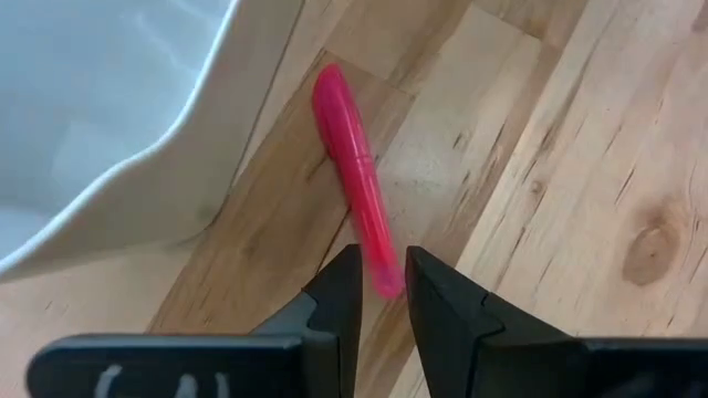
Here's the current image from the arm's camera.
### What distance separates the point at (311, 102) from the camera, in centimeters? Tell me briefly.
The point at (311, 102) appears at a camera distance of 14.3 cm.

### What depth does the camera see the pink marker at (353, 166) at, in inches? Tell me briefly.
From the lens, the pink marker at (353, 166) is about 5.2 in away.

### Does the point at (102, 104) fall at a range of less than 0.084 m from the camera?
No

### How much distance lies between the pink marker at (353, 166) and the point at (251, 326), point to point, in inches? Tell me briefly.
From the pink marker at (353, 166) to the point at (251, 326) it is 2.7 in.

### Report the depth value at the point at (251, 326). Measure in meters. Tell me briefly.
The z-distance from the camera to the point at (251, 326) is 0.130 m.

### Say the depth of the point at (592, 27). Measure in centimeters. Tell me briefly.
In this image, the depth of the point at (592, 27) is roughly 15.2 cm.

